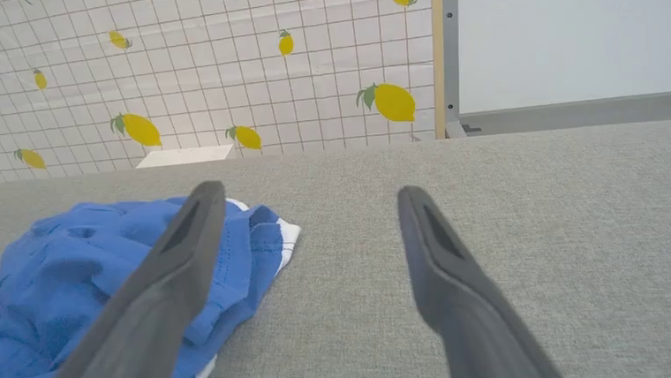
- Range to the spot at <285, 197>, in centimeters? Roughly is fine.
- 36 centimeters
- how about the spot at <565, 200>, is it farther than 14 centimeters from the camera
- Yes
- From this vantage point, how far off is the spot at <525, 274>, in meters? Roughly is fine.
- 0.26 meters
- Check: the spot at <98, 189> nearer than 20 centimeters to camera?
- No
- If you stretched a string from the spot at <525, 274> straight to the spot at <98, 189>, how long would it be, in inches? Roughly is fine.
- 15 inches
